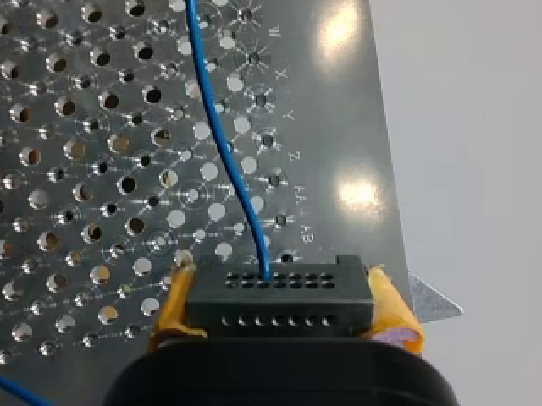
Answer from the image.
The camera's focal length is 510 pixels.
Along the viewing direction, how far away is pixel column 424, row 56? Reply in plain English.
Answer:
11 inches, roughly.
Pixel column 444, row 291 vs pixel column 88, row 56: is the first one nearer the camera?
Answer:
no
how far pixel column 385, row 208 from pixel column 278, row 24
Reply in plain English.
Answer:
4 inches or so.
Depth estimate for pixel column 278, row 24, please. Reply in plain English.
Answer:
Looks like 10 inches.
How far off is pixel column 2, row 359 from whoever took this picture? Reply in plain English.
Answer:
Pixel column 2, row 359 sits about 9 inches away.
i need the depth for pixel column 385, row 208
Reply in plain English.
Answer:
Roughly 10 inches from the viewpoint.
Work out how far pixel column 192, row 88 is from the camera's viewpoint. Reply in plain English.
Answer:
It's about 10 inches away.
